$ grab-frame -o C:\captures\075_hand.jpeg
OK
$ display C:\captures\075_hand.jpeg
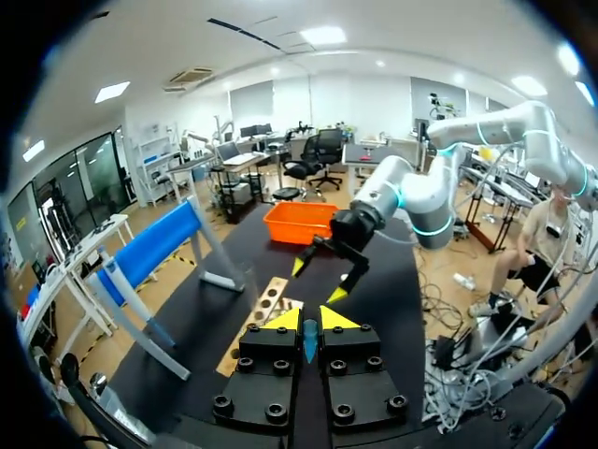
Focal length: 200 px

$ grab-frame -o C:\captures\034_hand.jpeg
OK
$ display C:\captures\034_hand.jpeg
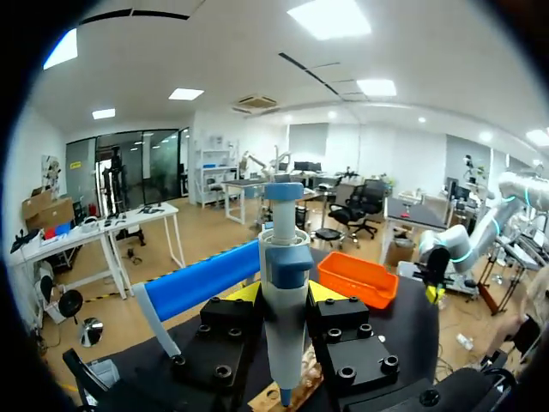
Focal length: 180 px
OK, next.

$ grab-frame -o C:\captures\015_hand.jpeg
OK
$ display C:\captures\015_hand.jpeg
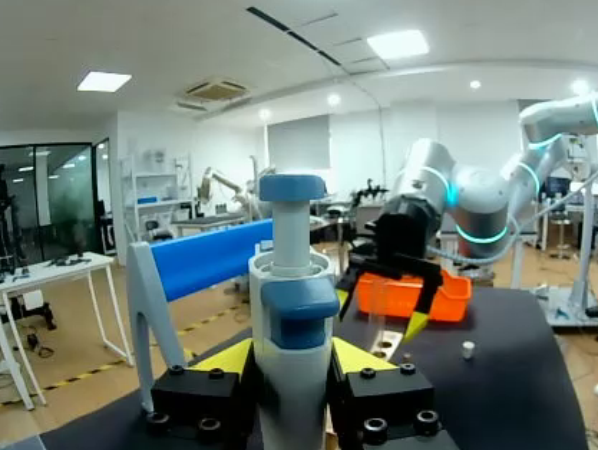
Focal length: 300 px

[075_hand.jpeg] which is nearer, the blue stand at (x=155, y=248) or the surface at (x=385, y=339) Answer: The blue stand at (x=155, y=248)
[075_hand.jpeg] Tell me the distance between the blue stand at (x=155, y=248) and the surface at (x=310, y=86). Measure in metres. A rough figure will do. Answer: About 5.5 m
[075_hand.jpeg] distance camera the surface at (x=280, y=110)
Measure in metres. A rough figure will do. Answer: About 4.8 m
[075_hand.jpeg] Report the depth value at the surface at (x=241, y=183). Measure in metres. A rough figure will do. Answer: About 2.8 m
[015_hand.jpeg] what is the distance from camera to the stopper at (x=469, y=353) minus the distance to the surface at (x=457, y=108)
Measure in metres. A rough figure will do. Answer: About -4.1 m
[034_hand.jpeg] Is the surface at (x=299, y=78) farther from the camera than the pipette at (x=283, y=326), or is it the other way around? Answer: The surface at (x=299, y=78)
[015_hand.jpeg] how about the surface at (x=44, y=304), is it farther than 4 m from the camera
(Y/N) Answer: N
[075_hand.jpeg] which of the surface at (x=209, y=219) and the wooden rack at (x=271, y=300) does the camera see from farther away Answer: The surface at (x=209, y=219)
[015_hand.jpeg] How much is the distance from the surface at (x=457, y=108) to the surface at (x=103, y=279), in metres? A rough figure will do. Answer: About 6.3 m
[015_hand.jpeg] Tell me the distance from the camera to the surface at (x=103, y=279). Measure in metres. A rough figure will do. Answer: About 3.6 m
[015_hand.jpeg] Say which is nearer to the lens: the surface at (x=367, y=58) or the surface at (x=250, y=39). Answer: The surface at (x=250, y=39)
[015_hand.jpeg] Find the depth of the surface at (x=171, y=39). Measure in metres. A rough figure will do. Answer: About 2.4 m
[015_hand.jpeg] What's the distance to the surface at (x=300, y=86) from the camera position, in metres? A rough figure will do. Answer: About 4.3 m
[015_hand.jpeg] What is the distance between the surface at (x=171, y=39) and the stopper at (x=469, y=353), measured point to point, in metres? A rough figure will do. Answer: About 3.2 m
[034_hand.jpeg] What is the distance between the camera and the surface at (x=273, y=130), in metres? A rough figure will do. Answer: About 5.9 m
